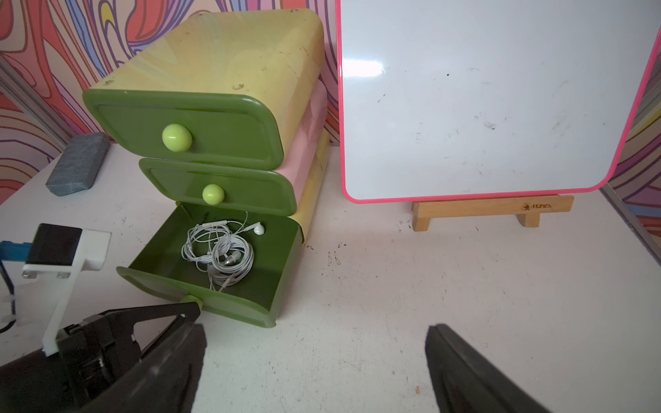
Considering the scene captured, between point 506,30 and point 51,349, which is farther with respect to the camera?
point 506,30

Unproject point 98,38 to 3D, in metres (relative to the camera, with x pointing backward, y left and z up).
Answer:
(-0.437, 0.416, 0.297)

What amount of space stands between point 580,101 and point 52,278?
21.94 inches

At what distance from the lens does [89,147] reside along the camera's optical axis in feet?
1.698

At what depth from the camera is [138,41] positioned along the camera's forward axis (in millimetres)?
433

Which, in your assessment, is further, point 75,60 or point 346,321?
point 75,60

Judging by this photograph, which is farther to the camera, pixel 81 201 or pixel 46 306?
pixel 81 201

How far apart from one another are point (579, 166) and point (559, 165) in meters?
0.025

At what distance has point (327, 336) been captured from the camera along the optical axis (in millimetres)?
281

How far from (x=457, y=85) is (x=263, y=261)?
331 millimetres

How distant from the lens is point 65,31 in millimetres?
434

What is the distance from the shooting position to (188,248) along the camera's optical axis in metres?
0.348

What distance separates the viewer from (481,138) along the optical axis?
0.296 m

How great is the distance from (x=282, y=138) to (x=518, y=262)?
34.7 cm

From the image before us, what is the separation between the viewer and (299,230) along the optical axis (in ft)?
1.032

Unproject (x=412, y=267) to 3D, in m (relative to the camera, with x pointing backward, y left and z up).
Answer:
(-0.322, -0.131, -0.080)

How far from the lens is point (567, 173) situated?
0.303m
